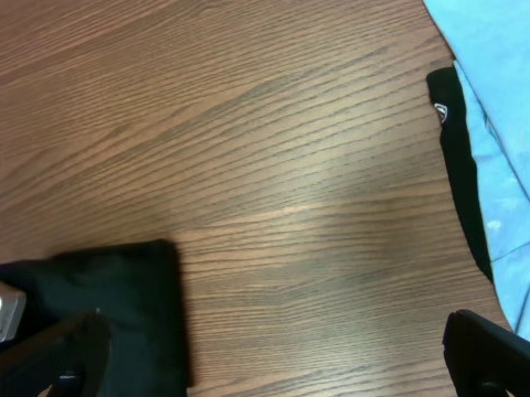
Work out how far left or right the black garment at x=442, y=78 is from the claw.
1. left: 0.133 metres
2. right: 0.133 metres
2
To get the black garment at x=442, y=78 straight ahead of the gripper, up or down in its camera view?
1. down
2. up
2
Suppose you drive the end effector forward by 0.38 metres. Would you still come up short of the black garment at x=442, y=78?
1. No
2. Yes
1
